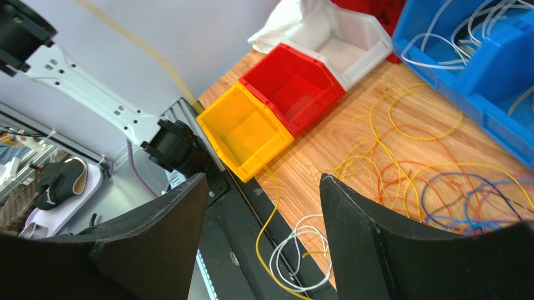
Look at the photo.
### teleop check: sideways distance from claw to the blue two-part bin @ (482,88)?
271 millimeters to the right

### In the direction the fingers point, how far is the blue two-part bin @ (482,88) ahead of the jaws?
186 millimeters

